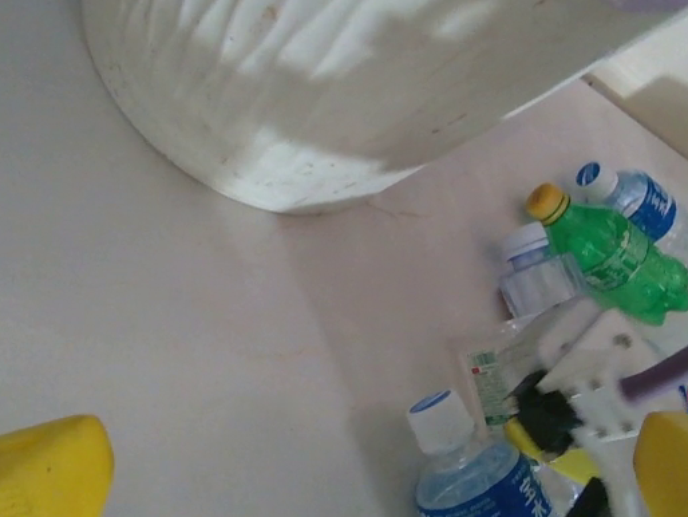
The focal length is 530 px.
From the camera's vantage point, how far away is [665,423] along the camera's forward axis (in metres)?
0.084

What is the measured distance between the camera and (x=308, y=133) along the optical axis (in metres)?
0.220

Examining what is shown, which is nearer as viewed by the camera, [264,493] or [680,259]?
[264,493]

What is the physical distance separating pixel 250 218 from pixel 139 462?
0.433 ft

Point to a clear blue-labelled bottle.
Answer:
[483,496]

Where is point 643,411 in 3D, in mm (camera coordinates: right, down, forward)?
(91, 47, 156)

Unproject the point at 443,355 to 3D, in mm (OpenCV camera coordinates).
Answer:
(64, 62, 337)

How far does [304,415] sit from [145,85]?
0.176 meters

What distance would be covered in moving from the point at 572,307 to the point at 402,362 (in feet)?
0.499

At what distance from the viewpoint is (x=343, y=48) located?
6.91 inches

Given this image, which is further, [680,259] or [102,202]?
[680,259]

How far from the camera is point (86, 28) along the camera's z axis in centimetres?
26.6

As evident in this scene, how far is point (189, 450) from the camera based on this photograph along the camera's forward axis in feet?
0.777

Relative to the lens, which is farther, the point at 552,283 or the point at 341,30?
the point at 552,283

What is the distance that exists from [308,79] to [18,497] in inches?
6.20

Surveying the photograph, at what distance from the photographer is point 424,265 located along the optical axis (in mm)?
355

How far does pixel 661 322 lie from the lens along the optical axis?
440mm

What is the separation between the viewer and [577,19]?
0.151m
